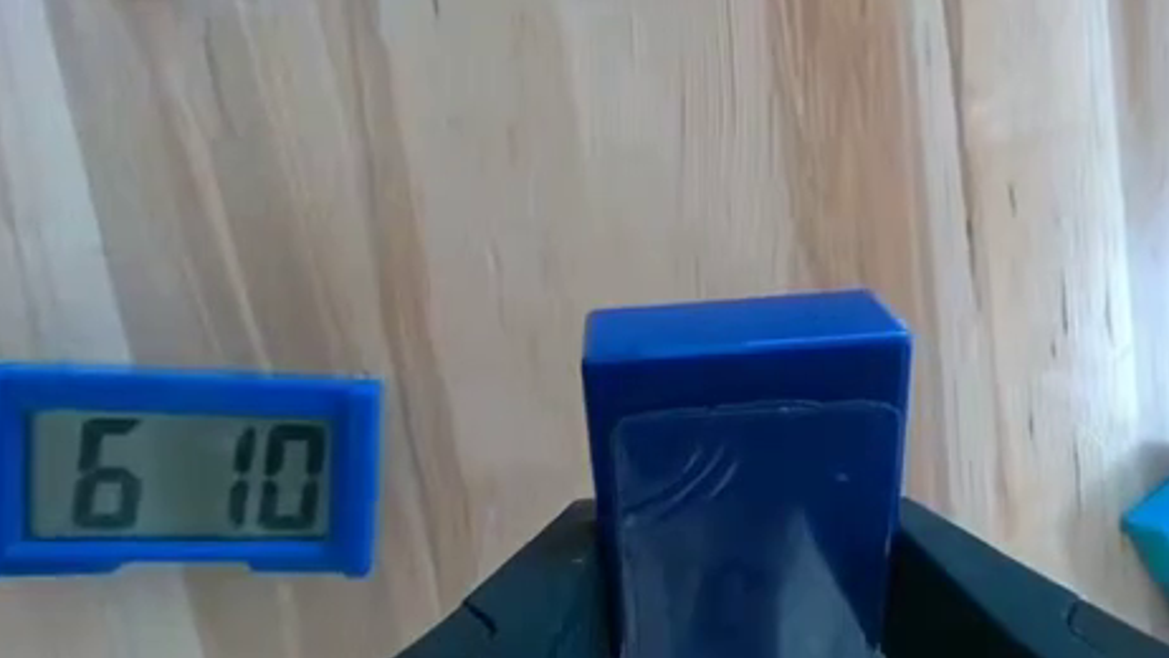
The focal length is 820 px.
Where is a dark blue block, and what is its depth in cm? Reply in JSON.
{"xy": [745, 391], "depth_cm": 8.2}
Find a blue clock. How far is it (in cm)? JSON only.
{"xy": [132, 464], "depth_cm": 13.2}
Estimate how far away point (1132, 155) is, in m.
0.201
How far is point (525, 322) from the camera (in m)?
0.162
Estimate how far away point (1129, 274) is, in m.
0.205
